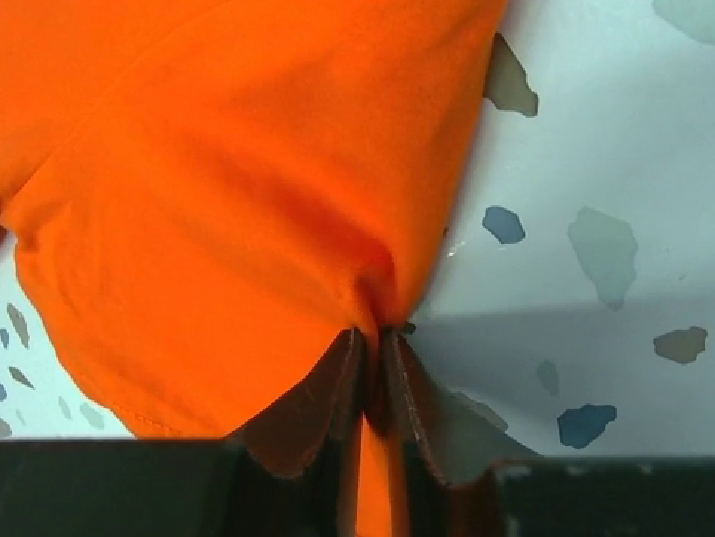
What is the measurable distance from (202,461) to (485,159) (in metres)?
0.100

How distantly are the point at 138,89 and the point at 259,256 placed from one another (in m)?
0.060

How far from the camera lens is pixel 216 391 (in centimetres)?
19.7

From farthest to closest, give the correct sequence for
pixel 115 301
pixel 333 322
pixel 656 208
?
pixel 115 301 → pixel 333 322 → pixel 656 208

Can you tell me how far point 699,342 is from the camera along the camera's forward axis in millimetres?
111

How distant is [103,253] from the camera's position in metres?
0.204

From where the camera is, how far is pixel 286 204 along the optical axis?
0.496ft

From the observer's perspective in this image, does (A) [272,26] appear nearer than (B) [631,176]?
No

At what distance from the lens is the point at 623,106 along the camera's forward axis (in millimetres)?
105

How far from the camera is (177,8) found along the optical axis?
0.154 m

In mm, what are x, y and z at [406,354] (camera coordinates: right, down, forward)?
(11, 18, 125)

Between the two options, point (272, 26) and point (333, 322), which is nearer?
point (272, 26)

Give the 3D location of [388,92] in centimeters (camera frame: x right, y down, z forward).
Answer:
(0.7, -3.7, 12.4)

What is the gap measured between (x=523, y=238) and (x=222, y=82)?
0.281ft

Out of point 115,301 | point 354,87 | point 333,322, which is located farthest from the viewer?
point 115,301

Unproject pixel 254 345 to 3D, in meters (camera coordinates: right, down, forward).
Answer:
(-0.031, 0.024, 0.181)

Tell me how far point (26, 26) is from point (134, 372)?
0.399 feet

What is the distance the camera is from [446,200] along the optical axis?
12.8cm

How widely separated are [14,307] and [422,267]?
20.3 cm

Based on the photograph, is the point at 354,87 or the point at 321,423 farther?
the point at 354,87

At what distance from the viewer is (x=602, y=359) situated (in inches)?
4.84

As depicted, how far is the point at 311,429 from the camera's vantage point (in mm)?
85

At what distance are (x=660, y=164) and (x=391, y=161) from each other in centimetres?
5.4
